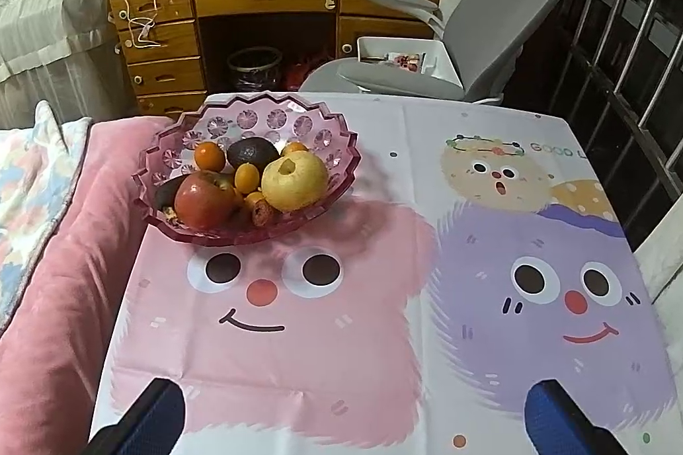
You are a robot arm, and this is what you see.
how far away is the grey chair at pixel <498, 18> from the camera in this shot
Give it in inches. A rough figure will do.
28 in
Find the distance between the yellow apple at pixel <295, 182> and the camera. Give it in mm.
415 mm
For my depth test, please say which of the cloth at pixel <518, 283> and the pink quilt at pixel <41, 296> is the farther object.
the pink quilt
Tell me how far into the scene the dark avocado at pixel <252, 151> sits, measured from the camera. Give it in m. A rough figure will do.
0.49 m
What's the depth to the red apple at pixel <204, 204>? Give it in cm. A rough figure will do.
41 cm
